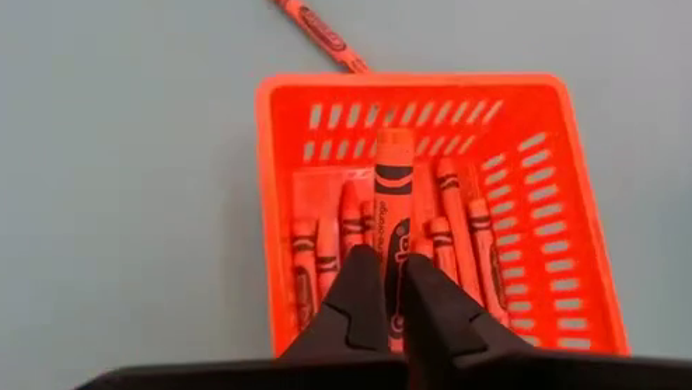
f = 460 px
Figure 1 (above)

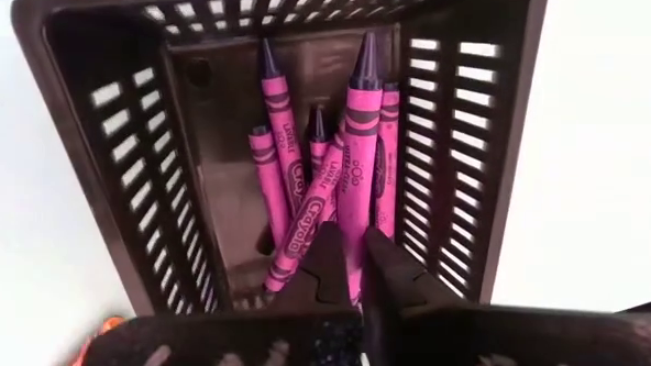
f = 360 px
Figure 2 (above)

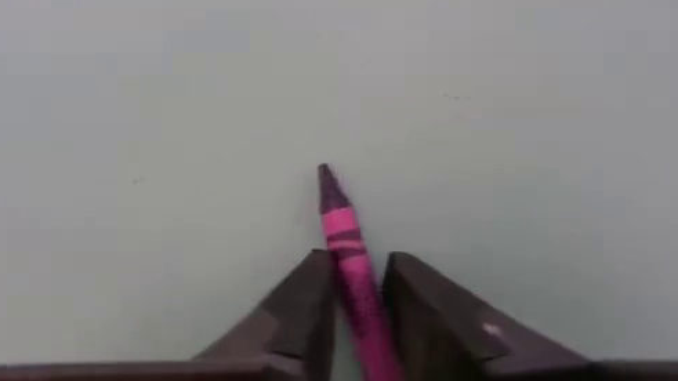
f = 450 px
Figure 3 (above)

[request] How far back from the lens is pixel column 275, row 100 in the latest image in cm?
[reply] 13.5 centimeters
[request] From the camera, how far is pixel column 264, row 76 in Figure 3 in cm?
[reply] 13.7 centimeters
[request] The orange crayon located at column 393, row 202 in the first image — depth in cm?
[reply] 10.1 centimeters
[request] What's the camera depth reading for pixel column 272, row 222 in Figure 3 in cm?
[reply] 12.7 centimeters
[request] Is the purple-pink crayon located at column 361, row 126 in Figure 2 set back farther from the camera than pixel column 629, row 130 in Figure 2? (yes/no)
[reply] No
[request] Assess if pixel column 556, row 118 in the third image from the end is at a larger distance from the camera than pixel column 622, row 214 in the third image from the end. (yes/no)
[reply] No
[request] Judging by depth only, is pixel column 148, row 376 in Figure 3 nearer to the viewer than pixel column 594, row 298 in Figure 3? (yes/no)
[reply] Yes
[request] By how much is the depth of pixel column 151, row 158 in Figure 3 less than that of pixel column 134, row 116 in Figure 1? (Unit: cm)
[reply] 5.5 centimeters
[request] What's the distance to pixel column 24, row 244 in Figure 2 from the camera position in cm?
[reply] 13.8 centimeters
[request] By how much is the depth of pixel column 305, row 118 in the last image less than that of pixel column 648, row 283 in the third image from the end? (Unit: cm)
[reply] 8.2 centimeters
